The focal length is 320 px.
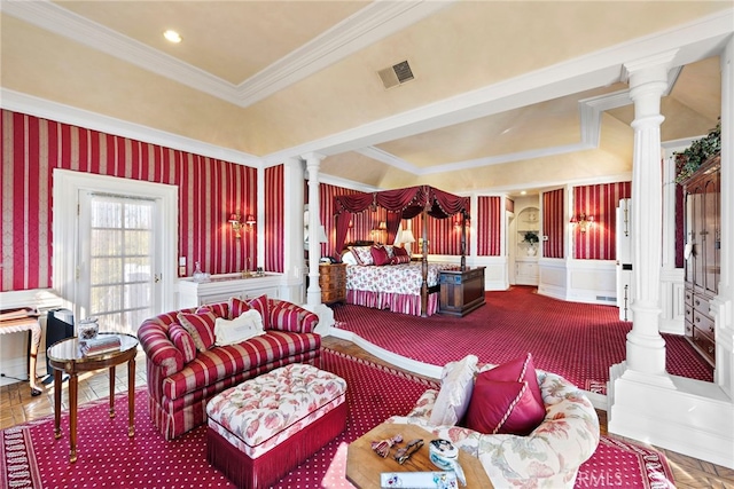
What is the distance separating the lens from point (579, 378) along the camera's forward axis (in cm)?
316

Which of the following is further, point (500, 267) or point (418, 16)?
point (500, 267)

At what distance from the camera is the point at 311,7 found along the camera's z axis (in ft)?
9.34

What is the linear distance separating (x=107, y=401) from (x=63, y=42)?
3389 mm

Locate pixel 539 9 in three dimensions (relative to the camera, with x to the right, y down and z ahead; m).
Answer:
(1.33, -1.81, 2.45)

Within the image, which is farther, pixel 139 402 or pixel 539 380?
pixel 139 402

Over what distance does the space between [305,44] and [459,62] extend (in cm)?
160

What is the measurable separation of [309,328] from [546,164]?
21.8ft

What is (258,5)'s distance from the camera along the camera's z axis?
2787 mm

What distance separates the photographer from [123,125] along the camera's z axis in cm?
391

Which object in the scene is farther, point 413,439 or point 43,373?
point 43,373

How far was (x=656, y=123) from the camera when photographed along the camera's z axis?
241cm

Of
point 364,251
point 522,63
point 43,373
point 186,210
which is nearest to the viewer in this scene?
point 522,63

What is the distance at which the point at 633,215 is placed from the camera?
2.55m

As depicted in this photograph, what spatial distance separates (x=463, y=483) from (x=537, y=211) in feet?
33.7

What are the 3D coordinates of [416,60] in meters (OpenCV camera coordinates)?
(0.49, -1.82, 3.13)

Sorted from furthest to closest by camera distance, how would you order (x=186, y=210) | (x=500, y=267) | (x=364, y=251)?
(x=500, y=267), (x=364, y=251), (x=186, y=210)

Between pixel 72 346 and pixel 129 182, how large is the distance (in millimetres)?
2491

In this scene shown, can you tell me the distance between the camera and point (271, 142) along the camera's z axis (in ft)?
16.3

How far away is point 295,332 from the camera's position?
131 inches

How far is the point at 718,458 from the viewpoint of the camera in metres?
2.12

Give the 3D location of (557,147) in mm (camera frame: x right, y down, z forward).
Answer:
(4054, -2070, 6754)

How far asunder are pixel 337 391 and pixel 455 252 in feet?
25.0
